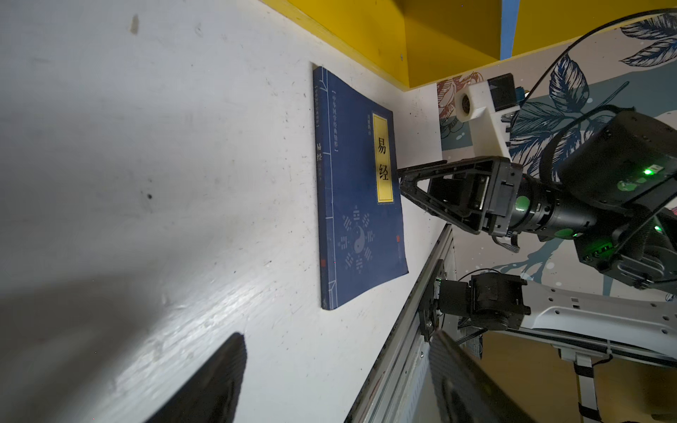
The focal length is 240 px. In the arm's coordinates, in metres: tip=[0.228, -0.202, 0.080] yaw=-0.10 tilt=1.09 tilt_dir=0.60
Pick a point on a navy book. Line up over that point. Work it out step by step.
Navy book: pixel (363, 259)
Going straight down, the gripper lands at: (232, 315)
Error right in the image ≈ 0.135 m
Error up in the image ≈ 0.022 m
Image right, in the arm's axes = (cos(yaw), sin(yaw)) = (cos(-0.10), sin(-0.10)) = (0.995, -0.100)
Image up, in the arm's axes = (-sin(yaw), cos(yaw)) = (0.100, 0.995)
Move = error right × image right + error up × image up = 0.135 × (0.995, -0.100) + 0.022 × (0.100, 0.995) = (0.137, 0.008) m
Target = tip + move = (0.228, -0.202) + (0.137, 0.008) = (0.365, -0.194) m
Length of the move = √(0.137² + 0.008²) = 0.137 m
Lined up before moving (within 0.02 m)? 0.137 ≥ 0.02, so no
